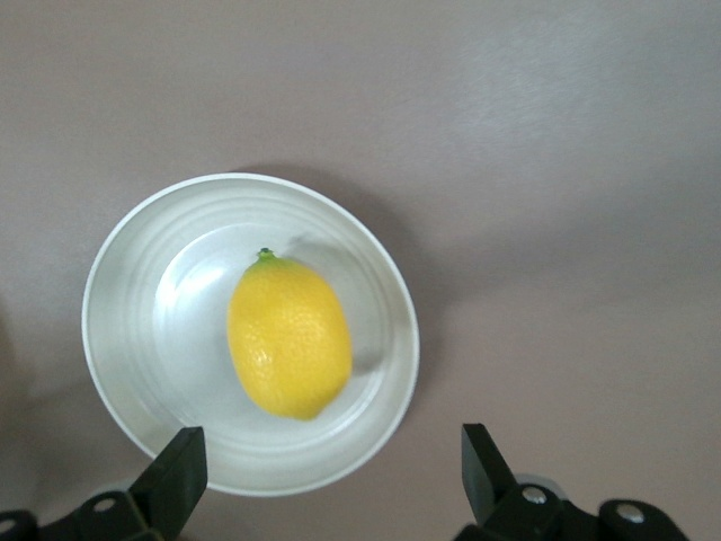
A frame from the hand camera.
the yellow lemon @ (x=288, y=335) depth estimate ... 205 mm.
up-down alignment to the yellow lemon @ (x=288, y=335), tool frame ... Up: 25 mm.
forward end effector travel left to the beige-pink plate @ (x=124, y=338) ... 111 mm.
